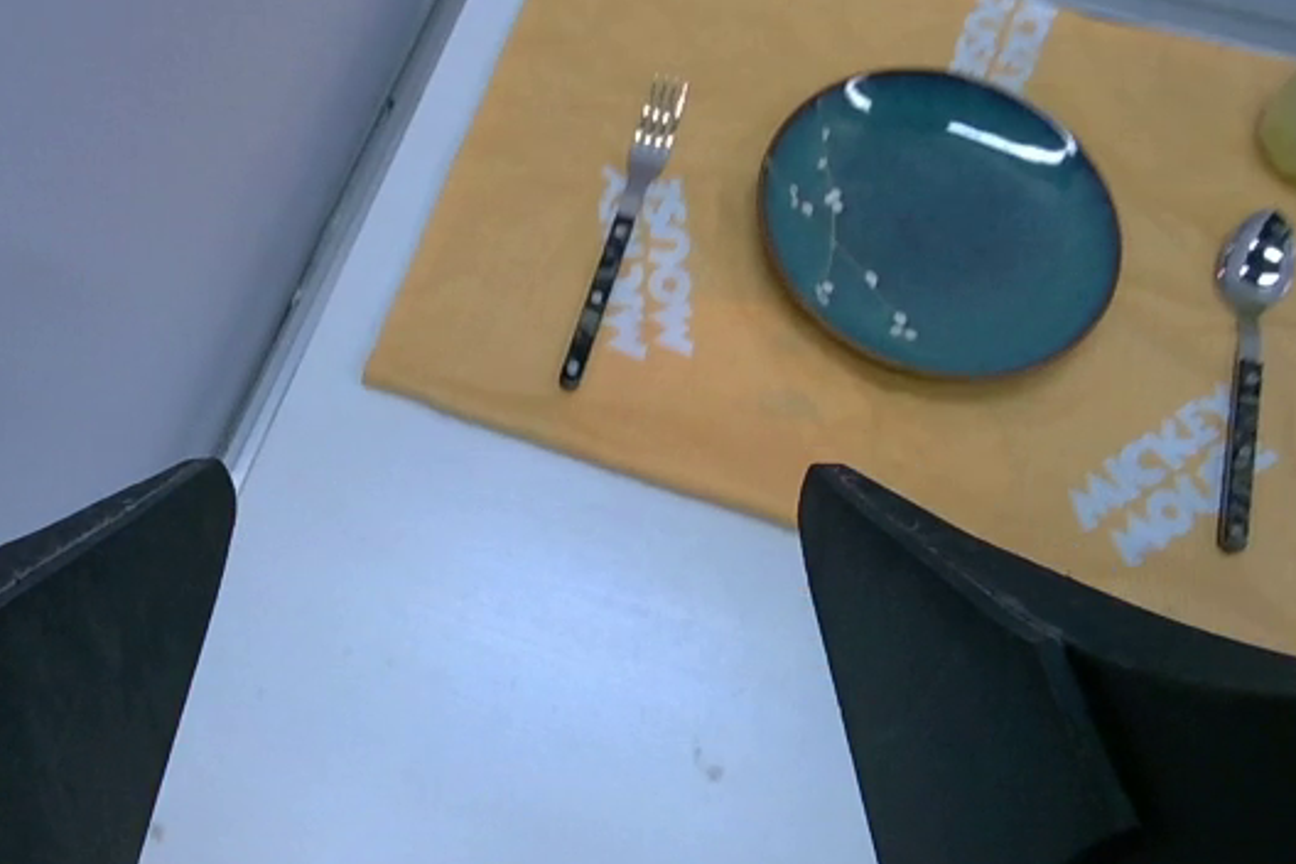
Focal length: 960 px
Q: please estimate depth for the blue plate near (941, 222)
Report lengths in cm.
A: Around 57.7 centimetres.
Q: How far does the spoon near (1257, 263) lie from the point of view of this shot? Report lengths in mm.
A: Around 554 millimetres.
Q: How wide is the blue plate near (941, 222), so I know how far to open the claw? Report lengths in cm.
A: Around 20.9 centimetres.
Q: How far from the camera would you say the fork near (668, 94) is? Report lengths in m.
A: Around 0.624 metres.
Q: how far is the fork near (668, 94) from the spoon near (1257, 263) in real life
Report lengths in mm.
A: Around 363 millimetres.
